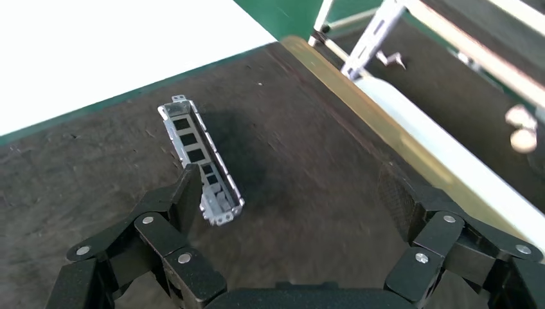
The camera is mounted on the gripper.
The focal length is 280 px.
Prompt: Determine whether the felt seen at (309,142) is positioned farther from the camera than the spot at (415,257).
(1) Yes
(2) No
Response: (1) Yes

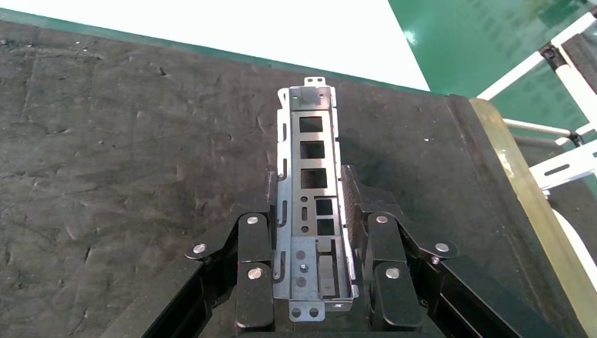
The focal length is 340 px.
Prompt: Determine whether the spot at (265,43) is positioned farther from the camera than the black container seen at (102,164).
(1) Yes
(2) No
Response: (1) Yes

